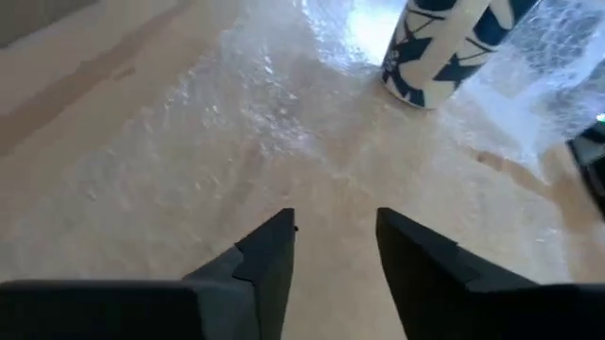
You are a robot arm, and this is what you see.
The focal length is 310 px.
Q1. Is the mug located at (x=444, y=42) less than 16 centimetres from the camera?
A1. No.

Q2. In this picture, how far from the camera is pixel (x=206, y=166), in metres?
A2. 0.168 metres.

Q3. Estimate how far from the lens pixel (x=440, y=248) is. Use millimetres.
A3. 74 millimetres.

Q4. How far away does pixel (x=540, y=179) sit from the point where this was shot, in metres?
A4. 0.268 metres.

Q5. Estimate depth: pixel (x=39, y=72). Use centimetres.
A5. 16.9 centimetres.

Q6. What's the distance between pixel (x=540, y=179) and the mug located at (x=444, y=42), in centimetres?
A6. 15.5 centimetres.

